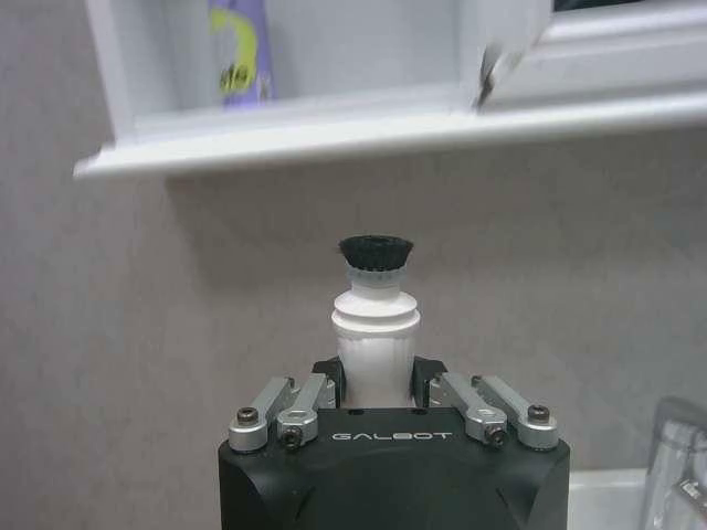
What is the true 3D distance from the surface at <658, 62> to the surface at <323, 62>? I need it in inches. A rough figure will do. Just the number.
10
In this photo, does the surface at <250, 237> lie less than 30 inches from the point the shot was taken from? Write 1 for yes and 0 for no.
1
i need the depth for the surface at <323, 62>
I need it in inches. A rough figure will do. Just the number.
16
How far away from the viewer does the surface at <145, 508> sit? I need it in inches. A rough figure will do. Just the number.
21
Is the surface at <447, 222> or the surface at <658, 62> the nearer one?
surface at <658, 62>
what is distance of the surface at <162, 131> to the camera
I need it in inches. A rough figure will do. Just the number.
13
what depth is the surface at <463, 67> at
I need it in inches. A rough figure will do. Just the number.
13
